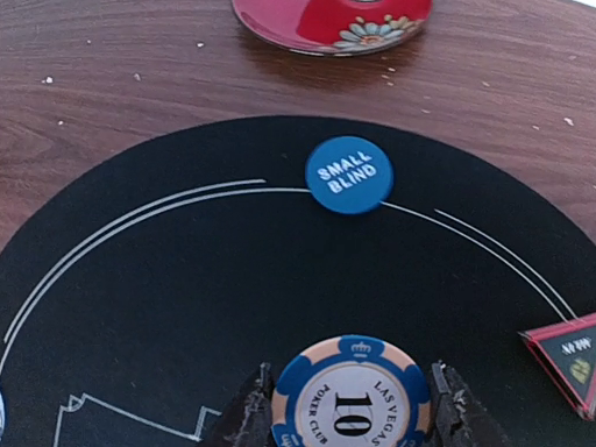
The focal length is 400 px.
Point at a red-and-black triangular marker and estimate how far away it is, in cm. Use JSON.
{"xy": [575, 352], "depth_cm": 18.0}
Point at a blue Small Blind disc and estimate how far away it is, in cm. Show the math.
Position in the image: (349, 175)
Edges: (305, 175), (392, 175)
Apparent span = 392 - 305 = 87 px
True span ≈ 4.9 cm
Depth = focal length * true span / apparent span = 400 * 4.9 / 87 = 22.5 cm
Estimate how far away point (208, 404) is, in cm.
16.8
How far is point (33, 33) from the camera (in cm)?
28.1
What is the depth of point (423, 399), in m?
0.080
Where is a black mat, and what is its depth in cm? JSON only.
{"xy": [144, 284], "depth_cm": 19.3}
